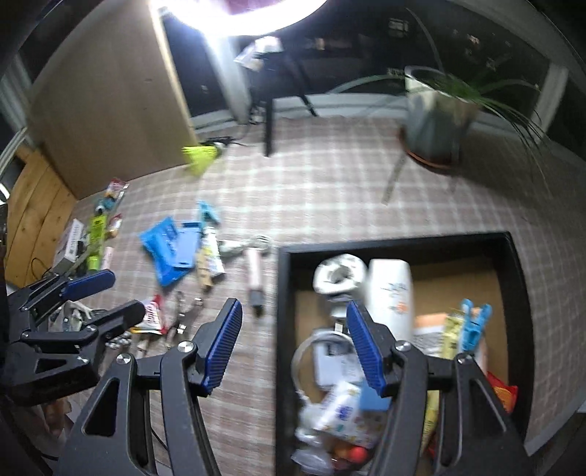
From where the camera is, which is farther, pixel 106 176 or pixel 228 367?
pixel 106 176

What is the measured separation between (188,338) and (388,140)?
463 mm

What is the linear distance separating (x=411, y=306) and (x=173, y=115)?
0.473 meters

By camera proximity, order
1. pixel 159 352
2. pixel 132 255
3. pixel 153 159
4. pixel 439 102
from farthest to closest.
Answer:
pixel 153 159 → pixel 132 255 → pixel 159 352 → pixel 439 102

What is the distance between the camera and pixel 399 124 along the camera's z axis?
38.6 cm

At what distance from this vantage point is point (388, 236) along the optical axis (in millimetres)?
282

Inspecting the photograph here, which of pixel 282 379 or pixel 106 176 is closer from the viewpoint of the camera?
pixel 282 379

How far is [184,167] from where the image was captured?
1.368 ft

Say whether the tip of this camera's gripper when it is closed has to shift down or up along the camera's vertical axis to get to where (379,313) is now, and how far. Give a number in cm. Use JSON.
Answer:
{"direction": "down", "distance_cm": 2.4}

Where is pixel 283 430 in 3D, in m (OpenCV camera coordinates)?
(-0.008, 0.177, 0.159)

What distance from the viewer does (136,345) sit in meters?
0.262

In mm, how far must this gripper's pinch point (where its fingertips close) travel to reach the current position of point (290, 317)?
106

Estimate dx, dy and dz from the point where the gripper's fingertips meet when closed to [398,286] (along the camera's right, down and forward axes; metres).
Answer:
(0.096, 0.003, 0.058)

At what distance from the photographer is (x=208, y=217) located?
33.7 centimetres

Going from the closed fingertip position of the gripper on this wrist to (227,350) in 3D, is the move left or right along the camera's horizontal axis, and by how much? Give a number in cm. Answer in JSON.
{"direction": "left", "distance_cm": 3.0}

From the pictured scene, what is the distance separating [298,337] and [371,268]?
11.3cm

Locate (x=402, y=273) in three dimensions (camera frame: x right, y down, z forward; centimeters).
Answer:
(10.5, 2.9, 19.5)

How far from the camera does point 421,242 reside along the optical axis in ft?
0.737

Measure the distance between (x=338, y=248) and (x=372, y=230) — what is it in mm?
82

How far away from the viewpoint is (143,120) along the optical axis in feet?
1.081

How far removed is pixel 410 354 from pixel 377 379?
1.5cm

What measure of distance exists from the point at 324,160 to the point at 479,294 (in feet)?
1.044

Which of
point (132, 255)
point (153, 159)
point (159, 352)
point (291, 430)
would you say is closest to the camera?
point (291, 430)

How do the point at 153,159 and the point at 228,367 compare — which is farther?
the point at 153,159

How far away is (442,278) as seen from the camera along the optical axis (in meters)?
0.241

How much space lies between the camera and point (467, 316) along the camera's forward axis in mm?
159

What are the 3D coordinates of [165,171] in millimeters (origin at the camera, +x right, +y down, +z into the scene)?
(-283, -160, 428)
